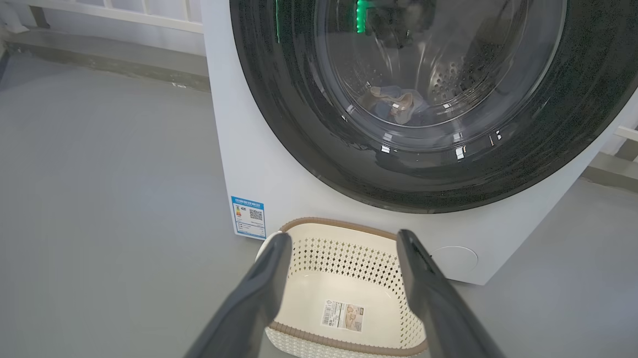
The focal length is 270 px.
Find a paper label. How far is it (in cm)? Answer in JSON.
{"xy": [344, 315], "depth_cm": 50.0}
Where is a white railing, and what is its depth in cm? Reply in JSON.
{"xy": [145, 18], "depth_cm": 89.5}
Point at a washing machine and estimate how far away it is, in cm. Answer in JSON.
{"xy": [420, 116], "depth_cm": 38.8}
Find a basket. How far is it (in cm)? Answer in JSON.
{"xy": [344, 276], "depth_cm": 56.5}
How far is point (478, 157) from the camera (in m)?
0.377
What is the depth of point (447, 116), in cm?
38.2
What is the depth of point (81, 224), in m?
0.540
